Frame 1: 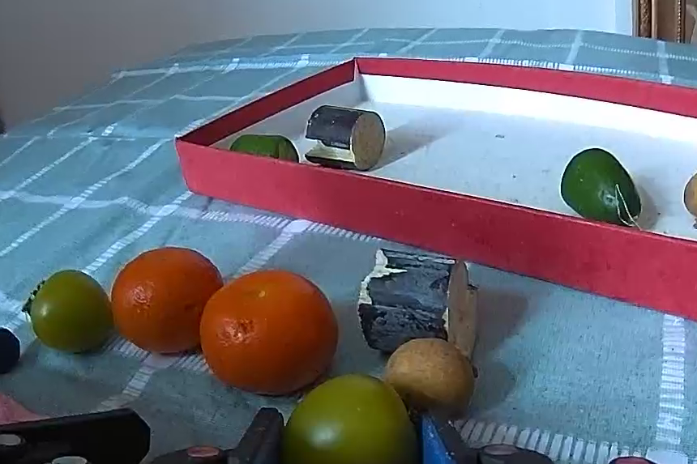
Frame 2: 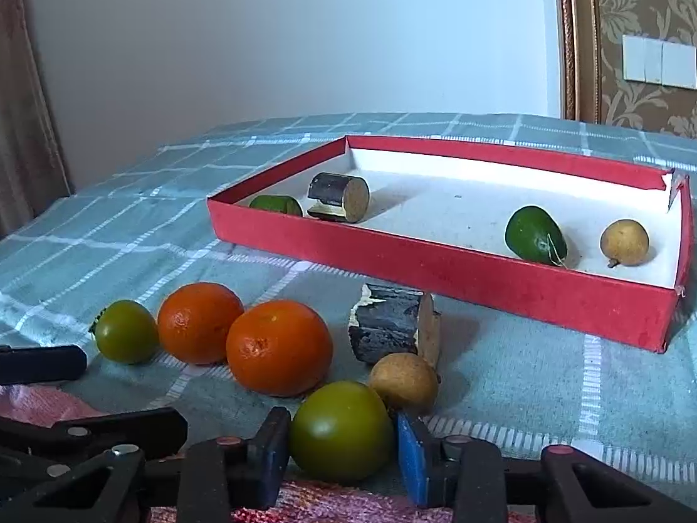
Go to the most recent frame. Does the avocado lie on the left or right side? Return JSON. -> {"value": "right"}
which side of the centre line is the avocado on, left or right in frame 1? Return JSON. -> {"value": "right"}
